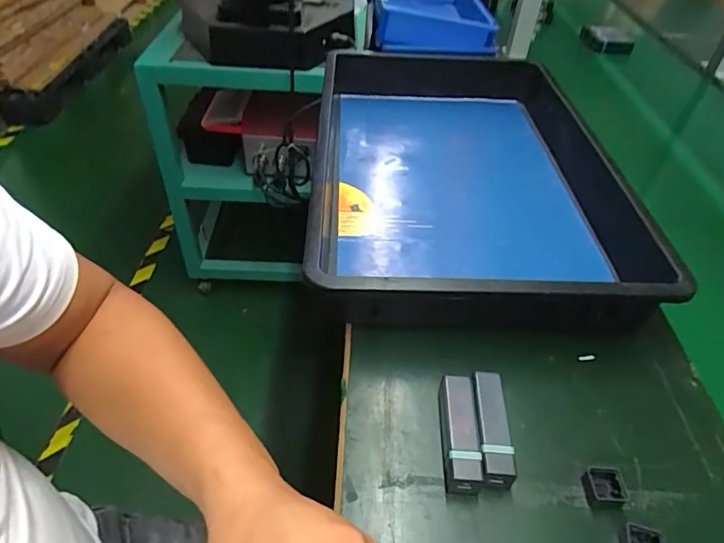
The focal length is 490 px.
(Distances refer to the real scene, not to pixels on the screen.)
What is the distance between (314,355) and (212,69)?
31.43 inches

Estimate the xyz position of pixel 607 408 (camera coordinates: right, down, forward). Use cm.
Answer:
(21.8, 12.2, 43.5)

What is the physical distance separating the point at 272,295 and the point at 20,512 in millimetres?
1156

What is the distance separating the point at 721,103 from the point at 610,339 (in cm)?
81.2

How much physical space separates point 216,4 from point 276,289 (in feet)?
2.49

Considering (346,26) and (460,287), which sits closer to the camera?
(460,287)

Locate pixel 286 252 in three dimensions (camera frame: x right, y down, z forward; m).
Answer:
(-0.229, -0.059, 1.482)

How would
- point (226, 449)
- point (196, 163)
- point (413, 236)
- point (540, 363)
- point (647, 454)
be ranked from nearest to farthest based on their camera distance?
point (226, 449), point (647, 454), point (540, 363), point (413, 236), point (196, 163)

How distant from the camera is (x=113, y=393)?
1.095 ft

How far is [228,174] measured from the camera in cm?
127.8

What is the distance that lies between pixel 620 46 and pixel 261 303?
114.2 cm

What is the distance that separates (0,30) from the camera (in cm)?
196.2

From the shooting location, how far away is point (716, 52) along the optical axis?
102.3 centimetres

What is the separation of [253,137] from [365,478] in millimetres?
976

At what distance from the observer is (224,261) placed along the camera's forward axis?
1502mm

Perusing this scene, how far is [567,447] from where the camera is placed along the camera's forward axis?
409 mm

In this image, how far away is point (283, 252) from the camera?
4.874 feet

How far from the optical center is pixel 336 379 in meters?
1.40

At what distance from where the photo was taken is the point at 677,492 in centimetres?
38.6

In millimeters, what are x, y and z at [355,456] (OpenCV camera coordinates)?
(-5, 149, 395)

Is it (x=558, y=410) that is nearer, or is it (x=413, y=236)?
(x=558, y=410)

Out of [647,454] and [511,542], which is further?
[647,454]

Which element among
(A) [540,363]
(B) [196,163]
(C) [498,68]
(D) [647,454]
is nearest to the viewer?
(D) [647,454]
